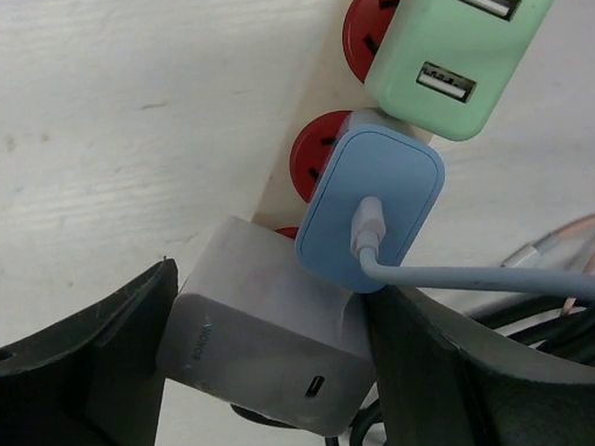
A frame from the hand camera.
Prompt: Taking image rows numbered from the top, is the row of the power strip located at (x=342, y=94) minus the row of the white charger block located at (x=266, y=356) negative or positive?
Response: Negative

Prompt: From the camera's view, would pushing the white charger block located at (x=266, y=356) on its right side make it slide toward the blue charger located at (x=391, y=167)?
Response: No

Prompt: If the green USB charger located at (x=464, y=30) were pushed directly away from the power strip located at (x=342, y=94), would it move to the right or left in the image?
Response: Right

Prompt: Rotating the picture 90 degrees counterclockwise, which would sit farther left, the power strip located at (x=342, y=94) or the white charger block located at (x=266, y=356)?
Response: The power strip

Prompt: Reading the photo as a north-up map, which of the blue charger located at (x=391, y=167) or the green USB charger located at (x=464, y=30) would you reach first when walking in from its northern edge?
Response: The green USB charger

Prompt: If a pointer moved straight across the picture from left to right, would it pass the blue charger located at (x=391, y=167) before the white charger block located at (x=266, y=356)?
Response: No

